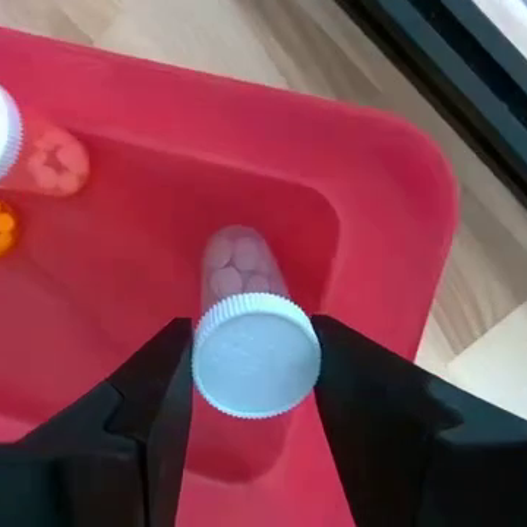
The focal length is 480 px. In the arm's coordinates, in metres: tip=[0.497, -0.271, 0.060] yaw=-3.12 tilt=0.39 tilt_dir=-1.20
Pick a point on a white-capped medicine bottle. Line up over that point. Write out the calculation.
White-capped medicine bottle: pixel (252, 340)
Where the gripper would land: (262, 343)
Gap right in the image ≈ -0.001 m
Gap up in the image ≈ 0.003 m
Image right, in the arm's axes = (cos(yaw), sin(yaw)) = (cos(-3.12), sin(-3.12)) = (-1.000, -0.022)
Image up, in the arm's axes = (-sin(yaw), cos(yaw)) = (0.022, -1.000)
Move = gap right * image right + gap up * image up = -0.001 * (-1.000, -0.022) + 0.003 * (0.022, -1.000) = (0.001, -0.003) m
Target = tip + move = (0.497, -0.271) + (0.001, -0.003) = (0.498, -0.274) m
Distance to move = sqrt(0.001^2 + (-0.003)^2) = 0.003 m
Lined up before the move (within 0.02 m)? 0.003 < 0.02, so yes
